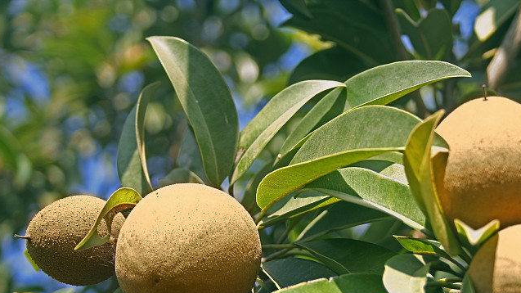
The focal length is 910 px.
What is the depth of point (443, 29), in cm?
59.9
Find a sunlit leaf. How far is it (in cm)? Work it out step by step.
Pixel: (203, 103)
Edges: (175, 38), (229, 172)
Apparent span = √((229 − 175)² + (172 − 38)²) = 144 px
Physical span ≈ 7.7 cm
Distance from the camera = focal length × physical span ÷ apparent span = 910 × 7.7 ÷ 144 = 48.7 cm
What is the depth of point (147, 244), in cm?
39.2
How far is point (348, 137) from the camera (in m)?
0.415
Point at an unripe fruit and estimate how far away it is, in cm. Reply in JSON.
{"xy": [187, 255], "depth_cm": 38.9}
